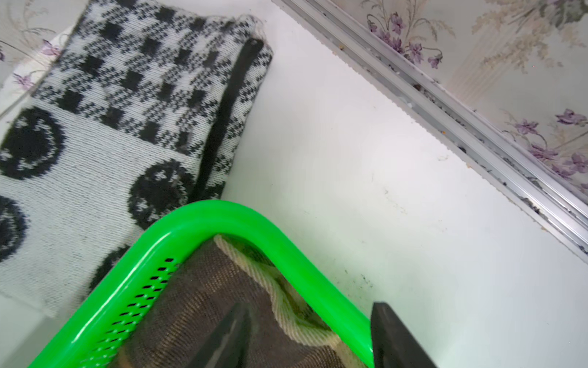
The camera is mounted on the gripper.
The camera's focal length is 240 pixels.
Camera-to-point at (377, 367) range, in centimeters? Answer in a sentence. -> The point at (377, 367) appears at a camera distance of 8.3 centimetres.
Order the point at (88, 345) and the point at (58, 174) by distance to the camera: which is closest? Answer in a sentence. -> When the point at (88, 345) and the point at (58, 174) are compared by distance to the camera, the closer is the point at (88, 345).
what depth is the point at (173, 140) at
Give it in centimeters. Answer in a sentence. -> From where the picture was taken, the point at (173, 140) is about 22.9 centimetres away.
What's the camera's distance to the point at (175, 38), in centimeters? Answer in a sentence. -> The point at (175, 38) has a depth from the camera of 25.7 centimetres.
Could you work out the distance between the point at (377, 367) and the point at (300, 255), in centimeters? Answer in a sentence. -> The direct distance between the point at (377, 367) and the point at (300, 255) works out to 7.8 centimetres.
